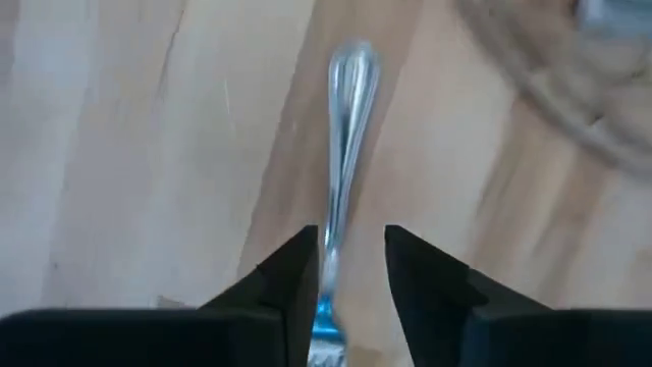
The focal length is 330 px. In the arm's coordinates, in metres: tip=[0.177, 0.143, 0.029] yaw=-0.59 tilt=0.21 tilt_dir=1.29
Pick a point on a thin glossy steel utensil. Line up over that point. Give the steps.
Thin glossy steel utensil: at (346, 153)
Where the gripper would land: (354, 211)
Offset right in the picture ≈ -0.003 m
Offset up in the picture ≈ 0.026 m
Picture right, in the arm's axes = (cos(yaw), sin(yaw)) = (cos(-0.59), sin(-0.59)) = (0.831, -0.556)
Picture up, in the arm's axes = (-sin(yaw), cos(yaw)) = (0.556, 0.831)
Move = offset right × picture right + offset up × picture up = -0.003 × (0.831, -0.556) + 0.026 × (0.556, 0.831) = (0.012, 0.023) m
Target = tip + move = (0.177, 0.143) + (0.012, 0.023) = (0.189, 0.166) m
Length of the move = √(0.012² + 0.023²) = 0.026 m
Already lined up (within 0.02 m)? 0.026 ≥ 0.02, so no
